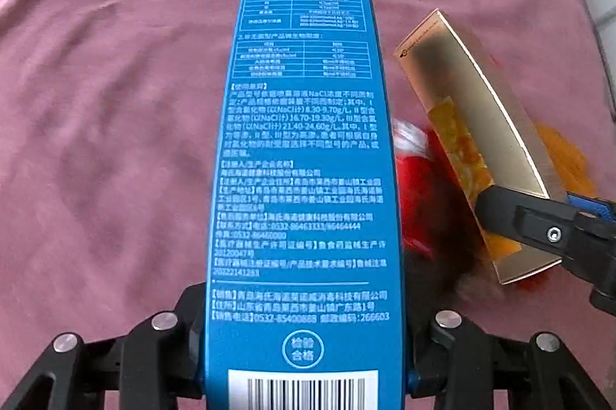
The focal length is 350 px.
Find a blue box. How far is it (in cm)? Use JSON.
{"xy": [306, 211], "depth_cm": 8.0}
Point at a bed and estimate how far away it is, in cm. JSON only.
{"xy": [51, 46], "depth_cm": 20.4}
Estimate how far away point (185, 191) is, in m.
0.214
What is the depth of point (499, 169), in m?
0.132
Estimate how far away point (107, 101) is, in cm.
21.1
